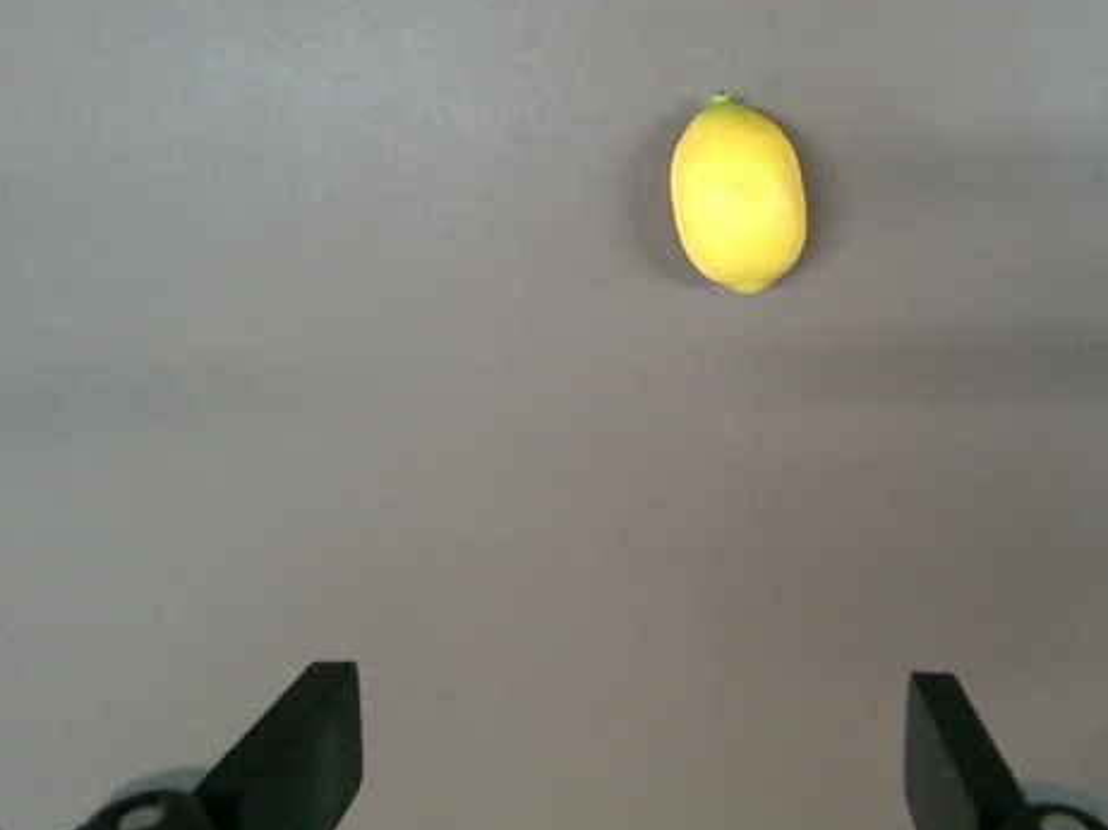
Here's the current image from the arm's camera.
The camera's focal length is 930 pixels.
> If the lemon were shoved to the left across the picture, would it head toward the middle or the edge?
The middle
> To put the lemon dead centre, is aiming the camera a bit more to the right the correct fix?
Yes
